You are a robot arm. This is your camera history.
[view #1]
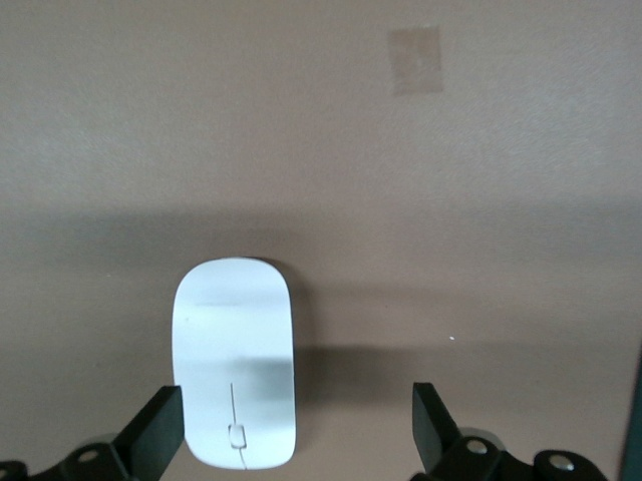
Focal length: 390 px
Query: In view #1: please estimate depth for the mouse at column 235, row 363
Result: ~0.183 m
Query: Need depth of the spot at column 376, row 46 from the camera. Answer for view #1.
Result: ~0.178 m
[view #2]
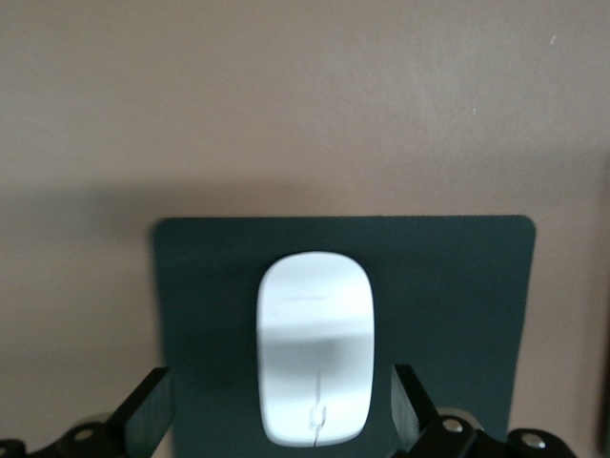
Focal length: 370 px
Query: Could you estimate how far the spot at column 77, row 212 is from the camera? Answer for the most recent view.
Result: ~0.183 m
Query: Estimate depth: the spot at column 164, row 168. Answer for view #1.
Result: ~0.191 m
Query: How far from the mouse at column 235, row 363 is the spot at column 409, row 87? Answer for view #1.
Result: ~0.153 m
